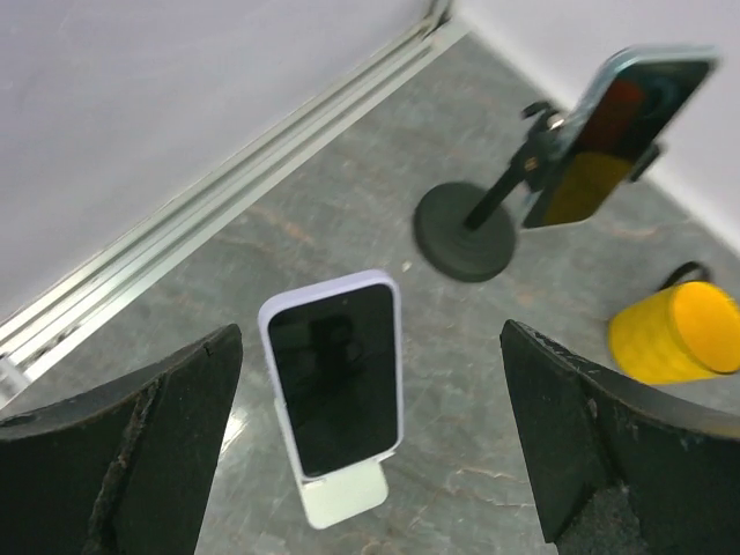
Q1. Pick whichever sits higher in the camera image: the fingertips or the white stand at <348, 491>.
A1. The fingertips.

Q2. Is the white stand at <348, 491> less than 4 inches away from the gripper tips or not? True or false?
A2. False.

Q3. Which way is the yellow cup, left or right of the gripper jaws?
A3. Right.

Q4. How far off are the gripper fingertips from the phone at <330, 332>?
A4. 3.7 inches.

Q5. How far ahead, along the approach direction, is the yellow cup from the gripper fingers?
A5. 4.9 inches.

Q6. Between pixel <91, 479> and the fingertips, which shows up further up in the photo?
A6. The fingertips.

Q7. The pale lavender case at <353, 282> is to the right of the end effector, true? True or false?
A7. False.

